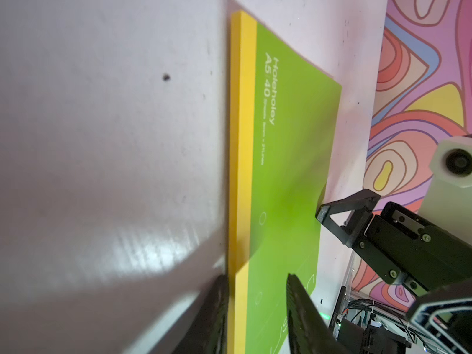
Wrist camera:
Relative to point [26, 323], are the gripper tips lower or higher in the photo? higher
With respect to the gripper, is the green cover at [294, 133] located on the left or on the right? right
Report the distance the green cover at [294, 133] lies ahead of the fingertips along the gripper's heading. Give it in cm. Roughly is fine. 6 cm
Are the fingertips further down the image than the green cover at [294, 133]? yes
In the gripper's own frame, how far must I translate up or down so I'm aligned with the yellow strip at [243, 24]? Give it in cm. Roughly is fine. up by 10 cm
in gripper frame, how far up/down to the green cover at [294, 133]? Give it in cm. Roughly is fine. up by 5 cm
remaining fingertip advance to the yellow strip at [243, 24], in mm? 23 mm
